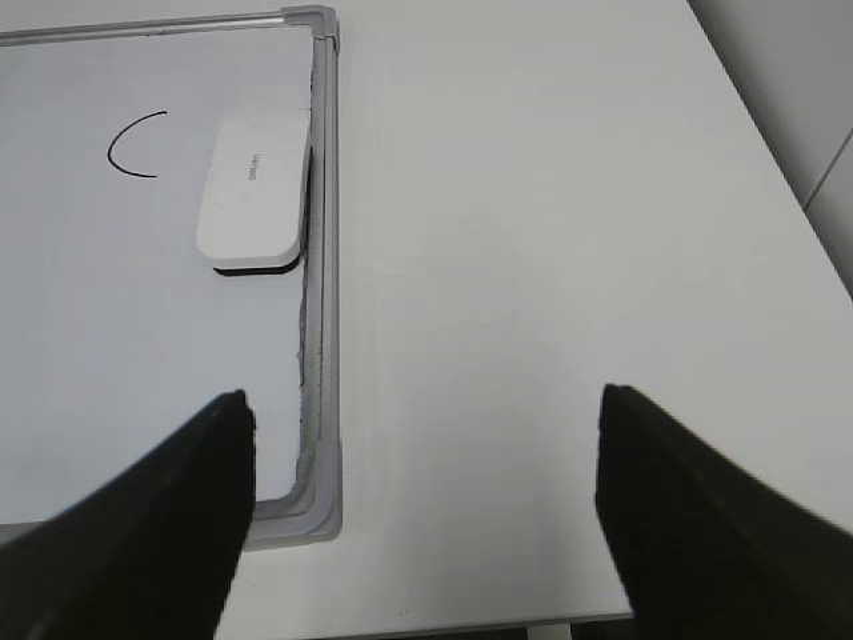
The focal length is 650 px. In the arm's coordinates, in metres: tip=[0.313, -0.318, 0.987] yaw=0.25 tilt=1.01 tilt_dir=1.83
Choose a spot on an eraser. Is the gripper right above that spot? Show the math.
Eraser: at (253, 191)
Going straight down, the gripper lands at: (425, 601)
Gap right in the image ≈ -0.101 m
Gap up in the image ≈ 0.233 m
Image right, in the arm's axes = (cos(yaw), sin(yaw)) = (cos(0.25), sin(0.25)) = (0.969, 0.247)
Image up, in the arm's axes = (-sin(yaw), cos(yaw)) = (-0.247, 0.969)
Move = gap right * image right + gap up * image up = -0.101 * (0.969, 0.247) + 0.233 * (-0.247, 0.969) = (-0.155, 0.201) m
New position = tip + move = (0.313, -0.318) + (-0.155, 0.201) = (0.158, -0.117) m
Length of the move = sqrt((-0.155)^2 + 0.201^2) = 0.254 m
Lined up (within 0.02 m)? 0.254 >= 0.02, so no
